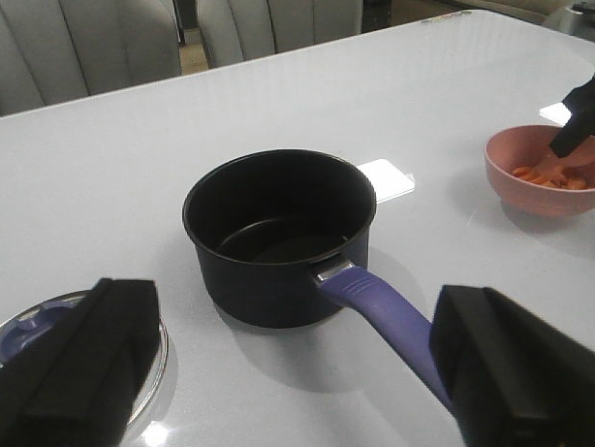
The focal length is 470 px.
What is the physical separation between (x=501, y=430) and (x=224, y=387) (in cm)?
32.7

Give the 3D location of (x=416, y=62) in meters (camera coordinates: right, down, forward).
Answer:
(0.219, -0.297, 0.871)

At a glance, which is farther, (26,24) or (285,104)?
(26,24)

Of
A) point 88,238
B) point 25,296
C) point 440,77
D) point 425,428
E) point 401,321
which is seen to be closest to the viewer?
point 401,321

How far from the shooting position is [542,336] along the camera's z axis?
0.262 feet

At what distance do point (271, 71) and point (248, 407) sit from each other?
664 millimetres

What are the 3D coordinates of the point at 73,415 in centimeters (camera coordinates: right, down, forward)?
(-3.2, 2.7, 6.8)

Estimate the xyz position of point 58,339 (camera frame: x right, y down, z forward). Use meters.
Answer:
(-0.040, 0.019, 0.080)

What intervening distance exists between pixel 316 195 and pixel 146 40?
902 millimetres

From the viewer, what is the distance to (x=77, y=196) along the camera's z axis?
1.934 ft

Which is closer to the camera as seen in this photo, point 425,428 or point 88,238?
point 425,428

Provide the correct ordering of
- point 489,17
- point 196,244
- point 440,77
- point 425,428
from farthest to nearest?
point 489,17 > point 440,77 > point 196,244 > point 425,428

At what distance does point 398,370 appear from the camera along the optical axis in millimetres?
378

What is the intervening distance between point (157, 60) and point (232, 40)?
0.678 ft

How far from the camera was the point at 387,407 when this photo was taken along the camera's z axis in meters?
0.356

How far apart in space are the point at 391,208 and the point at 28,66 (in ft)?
3.342

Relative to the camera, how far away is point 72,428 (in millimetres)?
69

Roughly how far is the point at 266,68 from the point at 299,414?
690mm

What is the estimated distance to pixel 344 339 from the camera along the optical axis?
0.403 meters

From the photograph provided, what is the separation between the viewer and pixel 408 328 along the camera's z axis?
0.934ft

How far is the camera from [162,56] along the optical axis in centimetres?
119.4

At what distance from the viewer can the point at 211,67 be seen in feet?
4.065

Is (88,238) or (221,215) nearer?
(221,215)
